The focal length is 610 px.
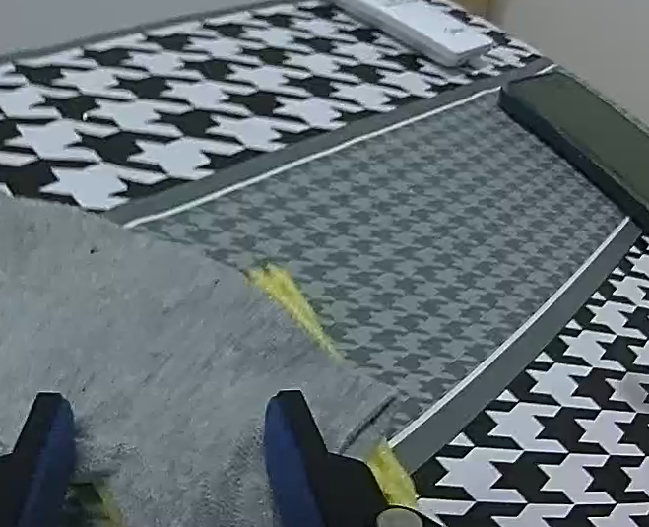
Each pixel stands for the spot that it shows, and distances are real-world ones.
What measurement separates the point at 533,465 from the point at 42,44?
0.275 metres

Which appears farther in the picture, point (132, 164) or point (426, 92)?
point (426, 92)

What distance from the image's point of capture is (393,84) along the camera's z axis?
0.301 metres

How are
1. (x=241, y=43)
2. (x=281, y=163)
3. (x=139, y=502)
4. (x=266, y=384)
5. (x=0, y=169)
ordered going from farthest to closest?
1. (x=241, y=43)
2. (x=281, y=163)
3. (x=0, y=169)
4. (x=266, y=384)
5. (x=139, y=502)

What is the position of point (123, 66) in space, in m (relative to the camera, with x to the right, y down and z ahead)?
(-0.090, -0.092, 0.260)

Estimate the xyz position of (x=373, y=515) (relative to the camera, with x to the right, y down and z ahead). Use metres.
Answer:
(0.009, 0.038, 0.087)

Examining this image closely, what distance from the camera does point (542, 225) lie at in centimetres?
24.5

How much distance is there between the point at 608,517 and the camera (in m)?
0.155

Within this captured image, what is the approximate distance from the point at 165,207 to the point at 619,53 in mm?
993

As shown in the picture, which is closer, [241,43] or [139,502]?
[139,502]

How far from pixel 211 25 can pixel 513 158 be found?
17.2 cm

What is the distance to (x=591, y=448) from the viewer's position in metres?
0.171

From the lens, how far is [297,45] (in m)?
0.309

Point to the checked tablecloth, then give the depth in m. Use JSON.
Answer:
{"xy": [360, 245], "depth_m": 0.209}

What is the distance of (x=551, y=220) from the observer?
249 millimetres

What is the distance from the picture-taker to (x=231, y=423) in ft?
0.409

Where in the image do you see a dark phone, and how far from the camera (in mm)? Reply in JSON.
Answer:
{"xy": [636, 176], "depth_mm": 272}

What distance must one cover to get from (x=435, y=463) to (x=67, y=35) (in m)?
0.259

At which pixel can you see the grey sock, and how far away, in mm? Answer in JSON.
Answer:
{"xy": [104, 345], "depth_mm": 138}

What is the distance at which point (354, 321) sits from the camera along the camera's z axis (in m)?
0.184
